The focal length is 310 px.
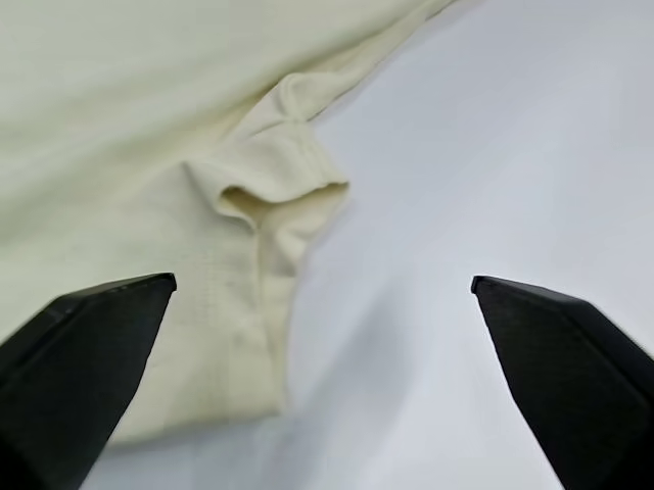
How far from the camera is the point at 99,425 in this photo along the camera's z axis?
0.069 m

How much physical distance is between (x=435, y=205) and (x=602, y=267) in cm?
10.2

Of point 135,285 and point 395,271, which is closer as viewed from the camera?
point 135,285

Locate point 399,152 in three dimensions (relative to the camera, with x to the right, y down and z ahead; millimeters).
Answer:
(45, -69, 195)

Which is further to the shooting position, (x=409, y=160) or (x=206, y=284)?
(x=409, y=160)

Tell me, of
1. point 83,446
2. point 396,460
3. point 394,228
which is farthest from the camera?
point 394,228

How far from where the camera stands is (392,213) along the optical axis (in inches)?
6.99

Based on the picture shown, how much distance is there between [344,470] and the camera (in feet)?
0.428

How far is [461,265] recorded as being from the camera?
0.170 meters

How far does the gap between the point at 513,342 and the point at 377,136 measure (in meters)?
0.156

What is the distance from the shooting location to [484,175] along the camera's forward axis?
0.195m

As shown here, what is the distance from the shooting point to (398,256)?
6.58 inches

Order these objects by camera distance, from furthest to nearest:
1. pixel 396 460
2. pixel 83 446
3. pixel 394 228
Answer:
pixel 394 228 > pixel 396 460 > pixel 83 446

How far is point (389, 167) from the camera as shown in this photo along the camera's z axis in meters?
0.190

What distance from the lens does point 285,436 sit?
0.435 feet

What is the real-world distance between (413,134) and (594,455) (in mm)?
188

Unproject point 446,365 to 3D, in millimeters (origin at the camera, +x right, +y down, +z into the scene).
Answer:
(57, 49, 148)

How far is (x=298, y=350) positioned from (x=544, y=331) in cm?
10.0

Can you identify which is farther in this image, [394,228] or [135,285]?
[394,228]

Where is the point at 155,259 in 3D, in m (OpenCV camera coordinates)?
(-0.083, -0.002, 0.151)

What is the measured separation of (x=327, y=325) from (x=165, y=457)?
0.084 m

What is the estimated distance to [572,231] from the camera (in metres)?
0.184

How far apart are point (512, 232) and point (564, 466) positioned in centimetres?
14.4
